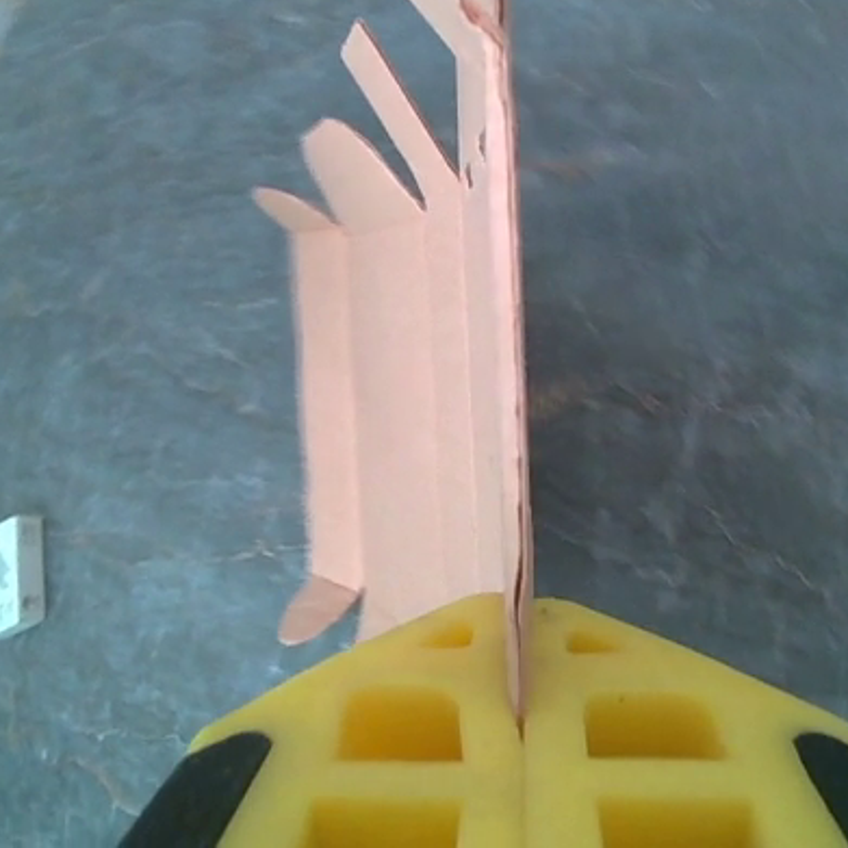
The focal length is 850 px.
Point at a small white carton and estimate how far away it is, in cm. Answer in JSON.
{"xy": [11, 604], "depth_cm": 42.6}
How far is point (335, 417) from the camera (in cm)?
36.9
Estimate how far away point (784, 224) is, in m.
0.311
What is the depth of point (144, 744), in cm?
38.0
